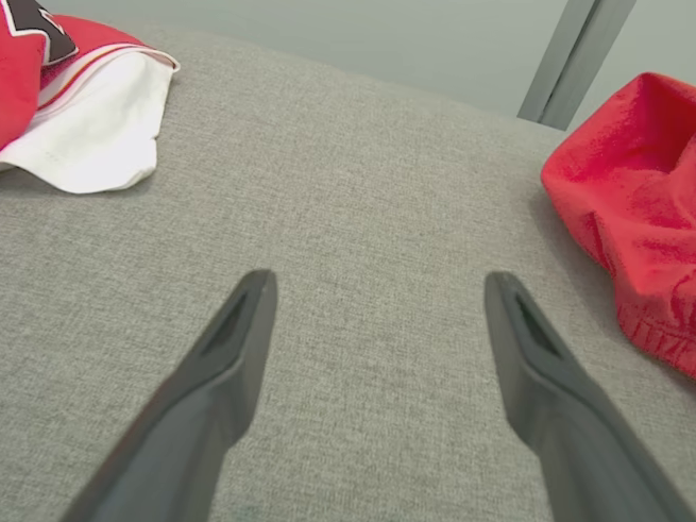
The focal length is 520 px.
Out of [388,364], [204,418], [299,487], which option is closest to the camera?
[204,418]

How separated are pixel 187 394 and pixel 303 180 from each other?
7.92 inches

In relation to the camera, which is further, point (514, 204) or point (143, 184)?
point (514, 204)

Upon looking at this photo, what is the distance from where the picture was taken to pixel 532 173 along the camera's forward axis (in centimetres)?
32.7

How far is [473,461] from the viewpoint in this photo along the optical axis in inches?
6.92

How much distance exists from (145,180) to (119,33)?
132 mm

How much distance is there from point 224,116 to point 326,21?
422mm

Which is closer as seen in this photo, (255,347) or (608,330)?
(255,347)

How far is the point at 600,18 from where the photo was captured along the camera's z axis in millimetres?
620

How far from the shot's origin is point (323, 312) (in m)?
0.208

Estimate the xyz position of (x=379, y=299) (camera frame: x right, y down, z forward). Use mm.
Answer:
(14, 16, 218)

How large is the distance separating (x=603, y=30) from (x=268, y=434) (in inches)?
26.38

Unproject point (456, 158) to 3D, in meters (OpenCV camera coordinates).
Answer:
(0.068, -0.064, 0.320)

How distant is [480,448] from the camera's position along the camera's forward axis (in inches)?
7.07

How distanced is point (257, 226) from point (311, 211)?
2.9cm

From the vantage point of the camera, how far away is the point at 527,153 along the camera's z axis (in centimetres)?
35.2

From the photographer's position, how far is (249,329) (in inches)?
3.50

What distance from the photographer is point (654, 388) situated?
21.2cm

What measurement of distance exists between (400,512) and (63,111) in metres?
0.226

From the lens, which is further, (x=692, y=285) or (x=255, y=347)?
(x=692, y=285)

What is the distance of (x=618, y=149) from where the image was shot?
11.18 inches

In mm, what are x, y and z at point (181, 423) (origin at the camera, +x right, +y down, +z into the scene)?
(-23, 23, 73)

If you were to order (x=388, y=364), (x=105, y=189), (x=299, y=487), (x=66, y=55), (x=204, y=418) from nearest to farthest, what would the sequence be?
(x=204, y=418) < (x=299, y=487) < (x=388, y=364) < (x=105, y=189) < (x=66, y=55)
